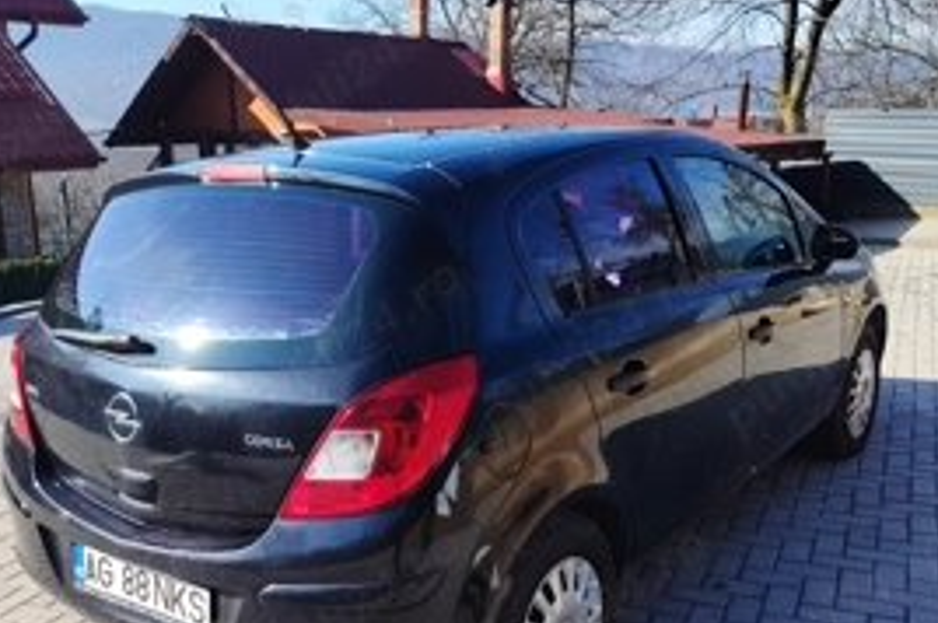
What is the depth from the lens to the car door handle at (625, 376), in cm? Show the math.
Edge pixels: (606, 381), (648, 381)
Physical span across the line of sight ≈ 10.1 cm
Span in pixels = 648 − 606 = 42 px
Focal length ≈ 970 px
Depth = focal length × physical span ÷ span in pixels = 970 × 10.1 ÷ 42 = 233.3 cm
